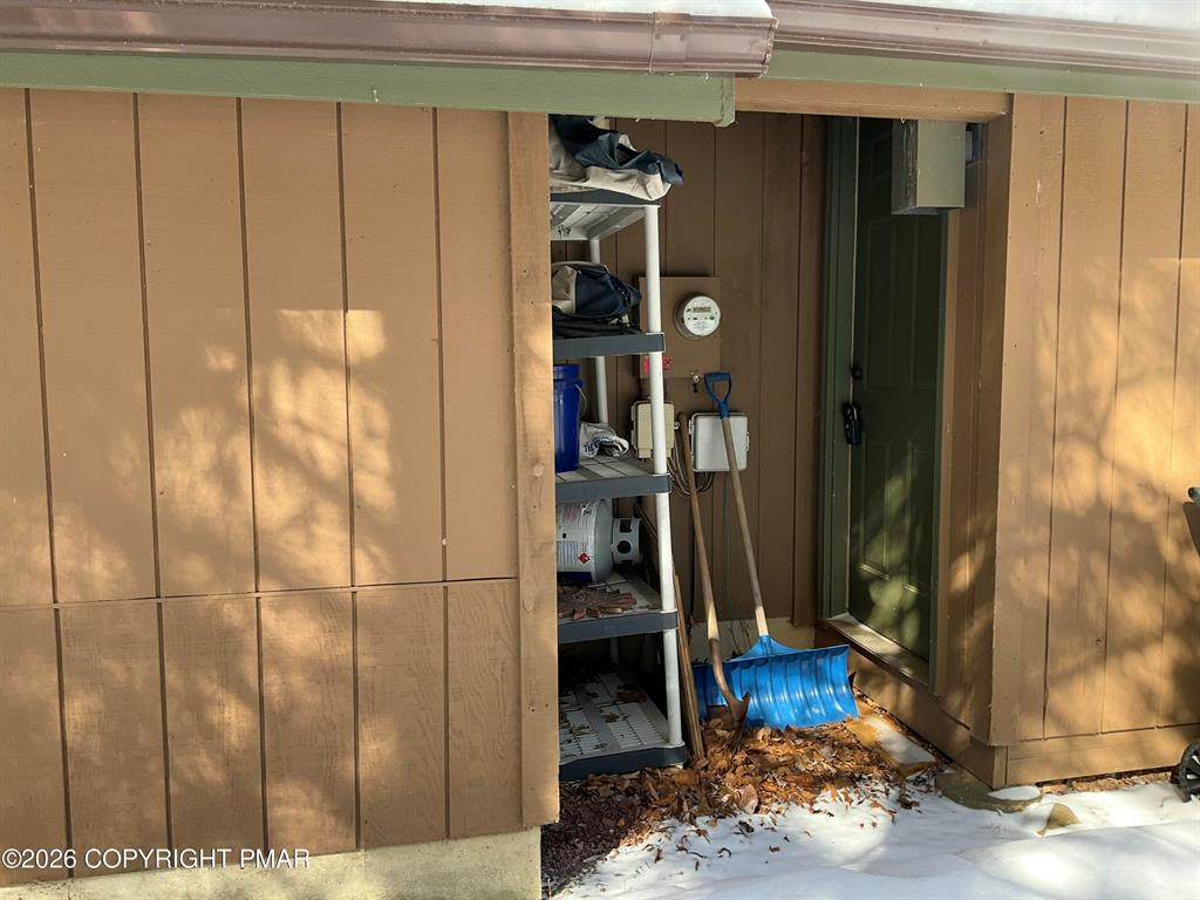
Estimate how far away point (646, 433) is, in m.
3.99
